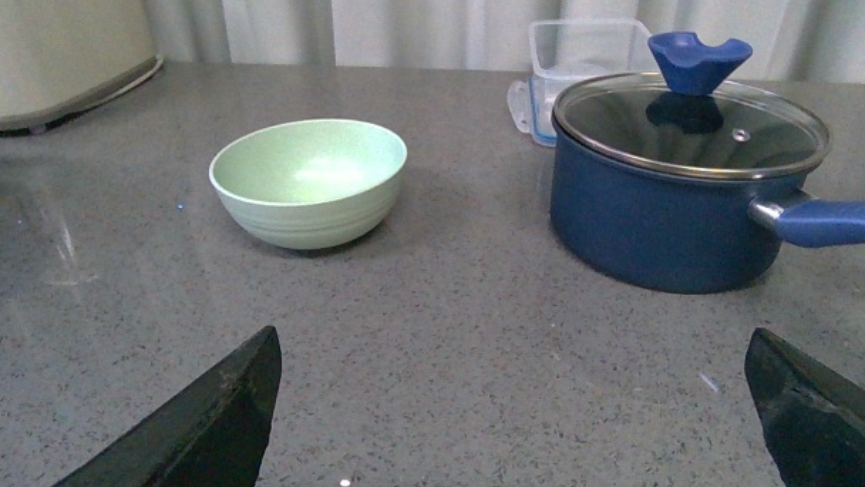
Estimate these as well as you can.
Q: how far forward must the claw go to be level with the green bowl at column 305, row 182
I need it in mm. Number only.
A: 327
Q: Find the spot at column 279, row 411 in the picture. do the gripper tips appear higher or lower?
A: Higher.
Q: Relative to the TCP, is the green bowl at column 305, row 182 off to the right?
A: No.
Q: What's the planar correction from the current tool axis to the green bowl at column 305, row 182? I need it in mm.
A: left by 129; down by 134
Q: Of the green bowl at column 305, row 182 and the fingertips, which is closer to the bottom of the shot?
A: The fingertips.
